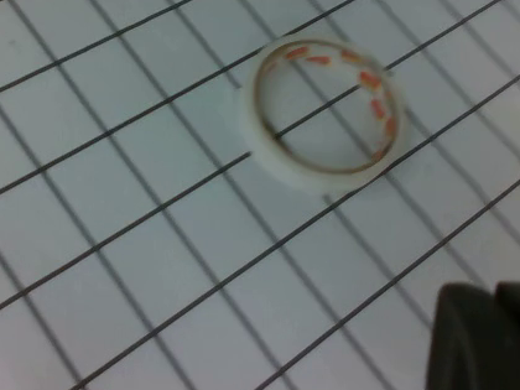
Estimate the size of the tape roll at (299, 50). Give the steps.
Actual size: about 9.0 cm
Opposite edges: (240, 93), (403, 139)
Apparent size = sqrt((403 - 240)^2 + (139 - 93)^2) = 169 px
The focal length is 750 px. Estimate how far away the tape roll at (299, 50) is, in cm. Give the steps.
Distance from the camera = focal length * actual size / apparent size = 750 * 9.0 / 169 = 39.9 cm
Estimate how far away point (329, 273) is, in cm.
37.6
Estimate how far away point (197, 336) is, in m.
0.35
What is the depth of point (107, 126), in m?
0.38
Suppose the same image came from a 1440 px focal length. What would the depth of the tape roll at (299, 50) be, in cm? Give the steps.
Distance from the camera = focal length * actual size / apparent size = 1440 * 9.0 / 169 = 76.7 cm
